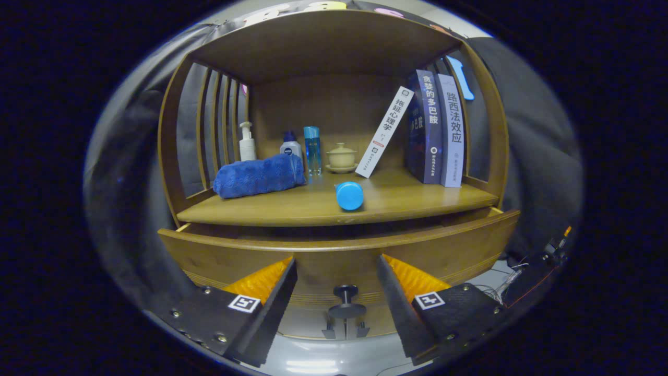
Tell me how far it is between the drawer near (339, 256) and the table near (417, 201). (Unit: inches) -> 5 in.
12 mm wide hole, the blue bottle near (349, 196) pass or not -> No.
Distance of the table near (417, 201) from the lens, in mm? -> 214 mm.
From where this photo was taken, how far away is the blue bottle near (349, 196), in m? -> 0.19 m.
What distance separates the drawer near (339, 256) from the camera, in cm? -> 14 cm.
